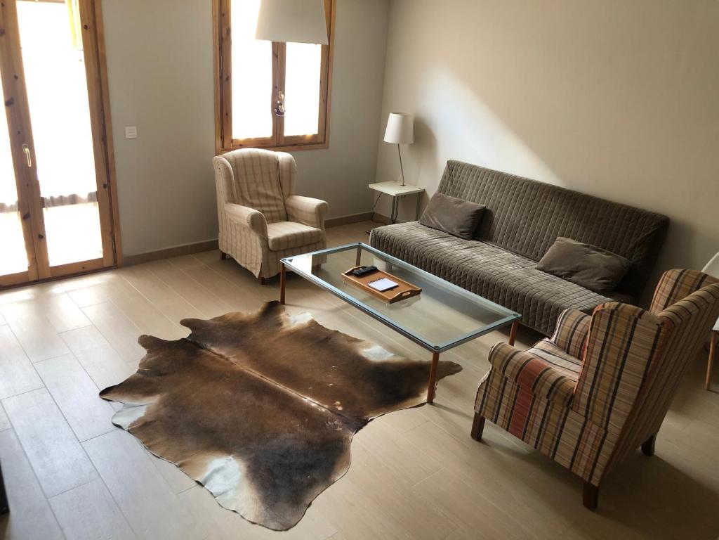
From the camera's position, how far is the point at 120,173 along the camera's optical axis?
4.56m

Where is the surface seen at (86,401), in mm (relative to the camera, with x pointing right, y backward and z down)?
(-1461, -3115, 703)

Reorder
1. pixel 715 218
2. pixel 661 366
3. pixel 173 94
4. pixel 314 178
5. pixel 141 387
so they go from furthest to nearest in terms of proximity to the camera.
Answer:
pixel 314 178 > pixel 173 94 > pixel 715 218 > pixel 141 387 > pixel 661 366

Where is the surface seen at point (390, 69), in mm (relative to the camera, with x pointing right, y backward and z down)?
(311, -5945, -2044)

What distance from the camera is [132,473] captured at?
2.65 metres

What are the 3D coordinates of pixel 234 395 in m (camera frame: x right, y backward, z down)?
(-0.69, -3.23, 0.69)

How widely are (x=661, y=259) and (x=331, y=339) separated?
2.46m

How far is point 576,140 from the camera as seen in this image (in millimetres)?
4531

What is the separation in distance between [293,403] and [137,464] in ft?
2.77

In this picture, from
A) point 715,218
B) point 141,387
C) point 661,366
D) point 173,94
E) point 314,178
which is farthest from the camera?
point 314,178

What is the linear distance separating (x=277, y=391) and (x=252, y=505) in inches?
33.6

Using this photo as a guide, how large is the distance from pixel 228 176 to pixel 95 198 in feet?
3.38

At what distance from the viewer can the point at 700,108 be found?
3848 mm

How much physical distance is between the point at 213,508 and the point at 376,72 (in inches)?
184

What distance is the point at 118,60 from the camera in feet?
14.1

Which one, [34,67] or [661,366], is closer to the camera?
[661,366]

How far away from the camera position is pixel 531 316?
3.89 meters

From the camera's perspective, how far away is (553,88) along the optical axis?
4598 millimetres

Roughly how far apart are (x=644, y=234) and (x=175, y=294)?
3.41 metres

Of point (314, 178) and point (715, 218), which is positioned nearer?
point (715, 218)

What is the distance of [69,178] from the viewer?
434 cm

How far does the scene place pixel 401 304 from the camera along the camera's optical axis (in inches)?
145

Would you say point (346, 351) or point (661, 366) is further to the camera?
point (346, 351)
